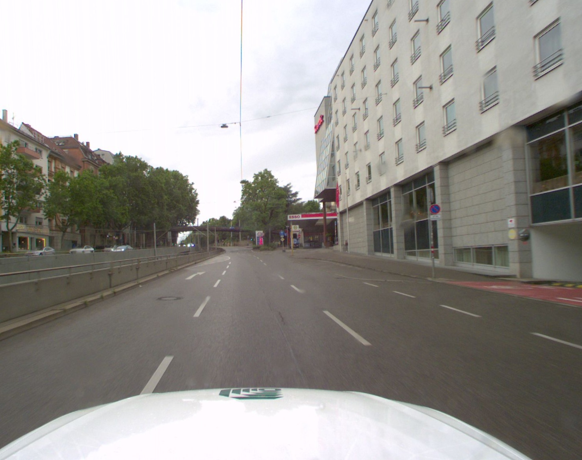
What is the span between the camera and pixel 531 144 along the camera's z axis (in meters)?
17.0

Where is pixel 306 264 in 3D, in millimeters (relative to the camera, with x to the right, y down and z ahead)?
(1040, 2669, 29330)

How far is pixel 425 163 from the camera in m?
24.2

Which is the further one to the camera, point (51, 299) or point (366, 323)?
point (51, 299)

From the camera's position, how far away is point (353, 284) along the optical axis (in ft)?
49.1

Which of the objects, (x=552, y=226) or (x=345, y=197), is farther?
(x=345, y=197)

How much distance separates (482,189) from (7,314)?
19.9 metres

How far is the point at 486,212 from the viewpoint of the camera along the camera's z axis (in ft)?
63.8

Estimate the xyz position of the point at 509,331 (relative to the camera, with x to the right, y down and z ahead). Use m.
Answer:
(3.70, 1.74, 7.00)

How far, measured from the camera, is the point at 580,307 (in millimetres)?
9028

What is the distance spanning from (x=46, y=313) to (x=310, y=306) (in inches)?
239

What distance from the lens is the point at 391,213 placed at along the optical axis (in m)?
31.3

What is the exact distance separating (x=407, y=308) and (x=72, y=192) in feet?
184

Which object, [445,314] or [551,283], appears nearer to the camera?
[445,314]

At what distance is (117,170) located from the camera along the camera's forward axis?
68147 millimetres

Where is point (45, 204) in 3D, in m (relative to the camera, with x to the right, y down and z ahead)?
(-34.65, -3.58, 49.72)

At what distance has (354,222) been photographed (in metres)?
40.4

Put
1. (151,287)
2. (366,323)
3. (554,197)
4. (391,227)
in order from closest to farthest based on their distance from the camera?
1. (366,323)
2. (151,287)
3. (554,197)
4. (391,227)

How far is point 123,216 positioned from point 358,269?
178ft

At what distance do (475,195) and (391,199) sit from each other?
30.2 ft

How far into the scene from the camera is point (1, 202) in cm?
4675

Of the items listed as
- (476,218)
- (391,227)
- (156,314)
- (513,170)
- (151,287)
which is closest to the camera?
(156,314)

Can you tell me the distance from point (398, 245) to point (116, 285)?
20840mm
